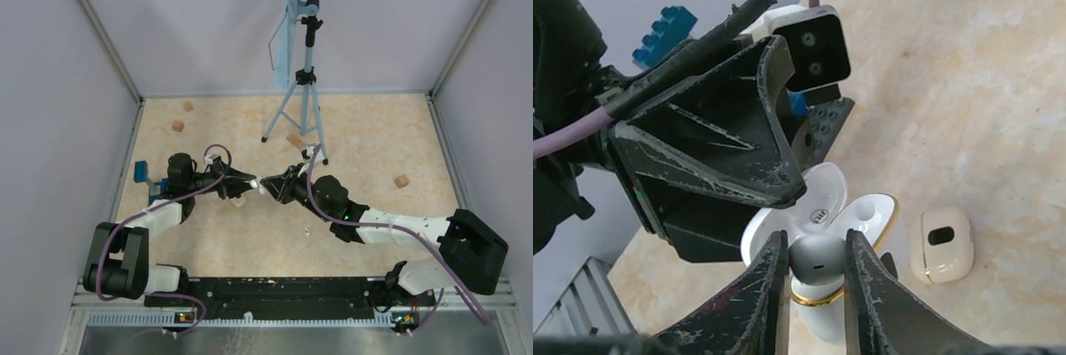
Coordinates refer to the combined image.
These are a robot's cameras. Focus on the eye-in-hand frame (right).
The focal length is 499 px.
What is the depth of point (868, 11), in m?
0.564
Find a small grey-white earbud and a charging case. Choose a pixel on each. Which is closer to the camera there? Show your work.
Small grey-white earbud: pixel (818, 259), depth ≈ 14.0 cm
Charging case: pixel (869, 218), depth ≈ 17.5 cm
Compare the depths: 14.0 < 17.5
Answer: small grey-white earbud
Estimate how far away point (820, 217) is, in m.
0.175
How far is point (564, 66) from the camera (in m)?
0.243
